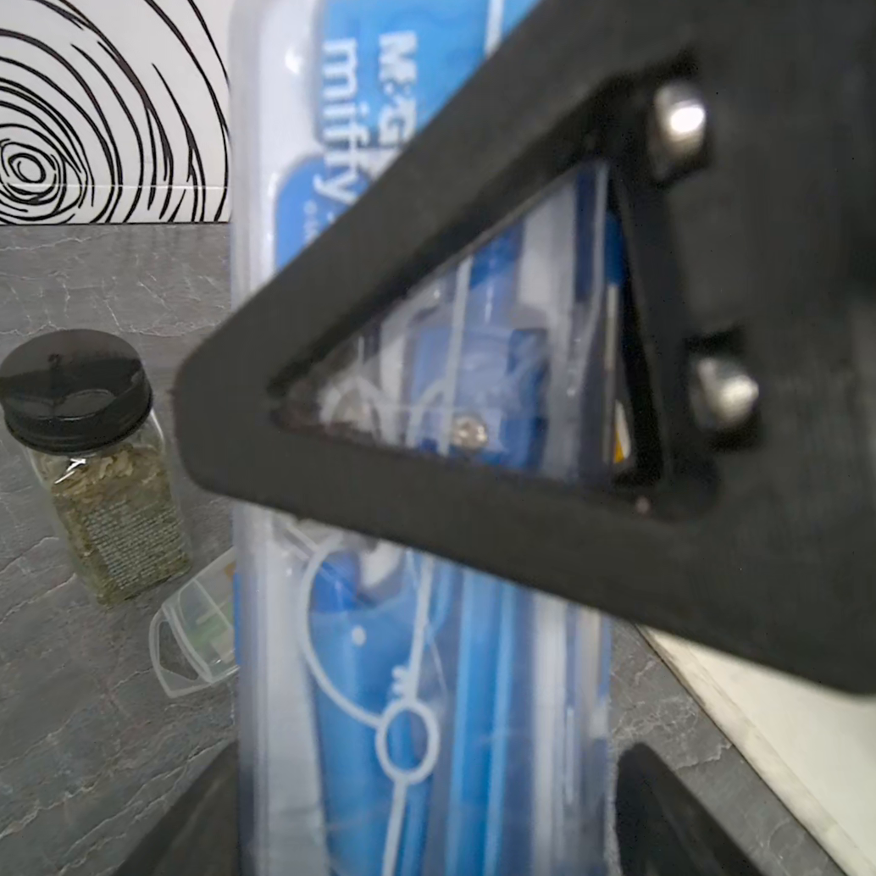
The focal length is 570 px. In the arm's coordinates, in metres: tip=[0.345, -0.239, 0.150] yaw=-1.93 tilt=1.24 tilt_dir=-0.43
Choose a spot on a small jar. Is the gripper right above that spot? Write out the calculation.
Small jar: at (74, 388)
Where the gripper would land: (440, 760)
Gap right in the picture ≈ -0.109 m
Gap up in the picture ≈ 0.106 m
Picture right, in the arm's axes = (cos(yaw), sin(yaw)) = (cos(-1.93), sin(-1.93)) = (-0.352, -0.936)
Picture up, in the arm's axes = (-sin(yaw), cos(yaw)) = (0.936, -0.352)
Move = gap right · picture right + gap up · picture up = -0.109 · (-0.352, -0.936) + 0.106 · (0.936, -0.352) = (0.138, 0.065) m
New position = tip + move = (0.345, -0.239) + (0.138, 0.065) = (0.483, -0.174) m
Distance to move = √(0.138² + 0.065²) = 0.153 m
Lined up (within 0.02 m)? 0.153 ≥ 0.02, so no
